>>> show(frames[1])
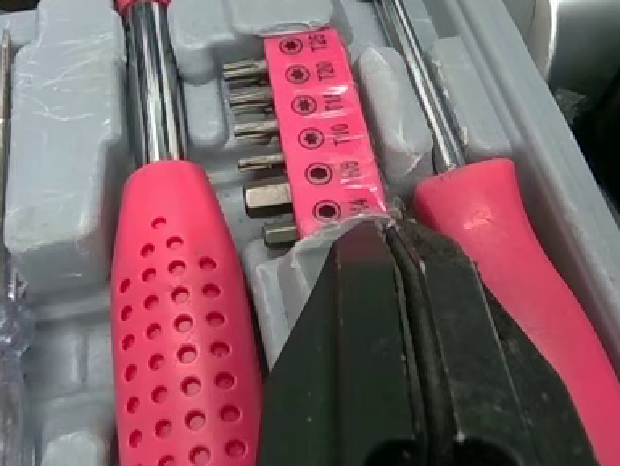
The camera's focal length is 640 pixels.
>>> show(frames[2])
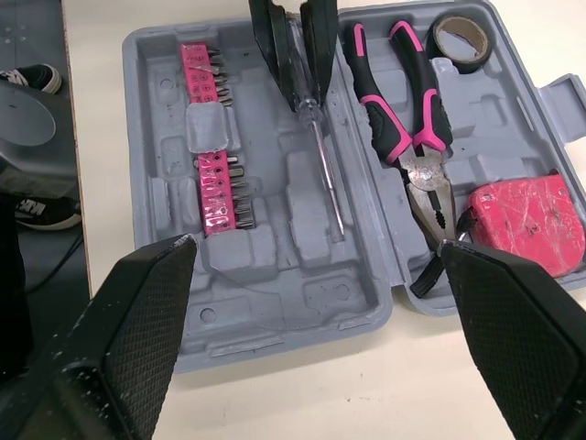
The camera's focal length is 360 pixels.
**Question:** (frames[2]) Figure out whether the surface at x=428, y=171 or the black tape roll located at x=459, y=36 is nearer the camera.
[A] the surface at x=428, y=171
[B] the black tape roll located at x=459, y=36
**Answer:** A

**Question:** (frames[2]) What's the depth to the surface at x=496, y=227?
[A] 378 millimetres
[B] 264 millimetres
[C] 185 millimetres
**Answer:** C

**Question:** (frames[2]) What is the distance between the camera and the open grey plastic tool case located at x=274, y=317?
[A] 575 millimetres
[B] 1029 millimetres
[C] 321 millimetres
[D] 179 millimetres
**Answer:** D

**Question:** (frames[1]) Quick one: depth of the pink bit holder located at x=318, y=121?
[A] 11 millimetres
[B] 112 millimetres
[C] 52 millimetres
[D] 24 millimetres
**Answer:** B

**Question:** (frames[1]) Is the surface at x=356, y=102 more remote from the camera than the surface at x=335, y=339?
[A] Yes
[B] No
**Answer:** A

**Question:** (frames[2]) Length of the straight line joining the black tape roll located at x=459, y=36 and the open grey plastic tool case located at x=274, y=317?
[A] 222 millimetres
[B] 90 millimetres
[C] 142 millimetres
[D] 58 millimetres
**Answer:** A

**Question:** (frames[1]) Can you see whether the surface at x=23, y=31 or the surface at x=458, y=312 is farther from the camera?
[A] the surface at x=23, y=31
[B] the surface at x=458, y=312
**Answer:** A

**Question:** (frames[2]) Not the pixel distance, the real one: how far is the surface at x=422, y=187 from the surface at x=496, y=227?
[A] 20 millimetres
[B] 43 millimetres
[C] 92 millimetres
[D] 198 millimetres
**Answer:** B

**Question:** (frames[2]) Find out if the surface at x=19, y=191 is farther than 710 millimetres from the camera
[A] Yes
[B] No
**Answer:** B

